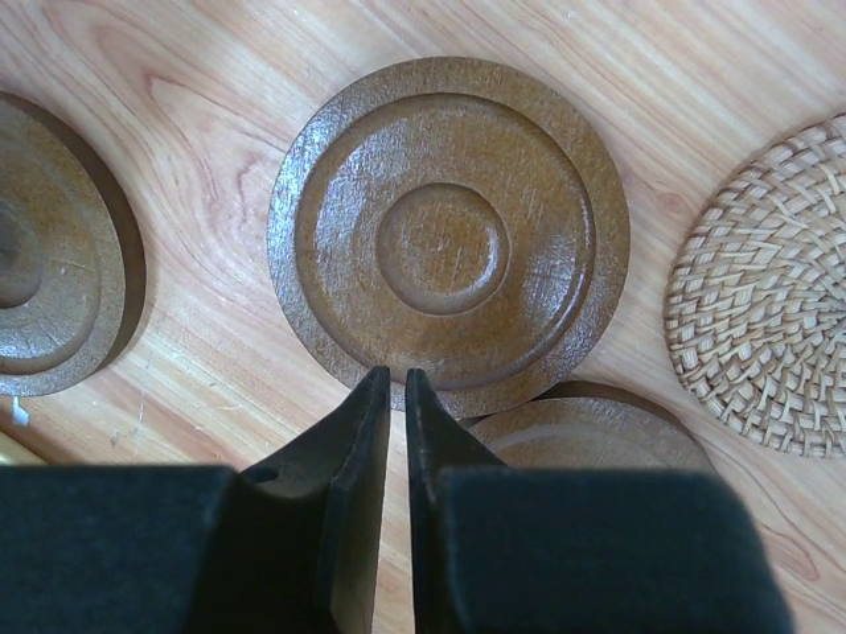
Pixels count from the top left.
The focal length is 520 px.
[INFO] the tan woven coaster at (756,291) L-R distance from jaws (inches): 4.2 to the right
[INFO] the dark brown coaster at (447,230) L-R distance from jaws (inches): 0.6 to the right
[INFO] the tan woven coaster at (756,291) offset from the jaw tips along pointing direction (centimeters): 2.2
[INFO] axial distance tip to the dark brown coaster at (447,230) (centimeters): 3.8
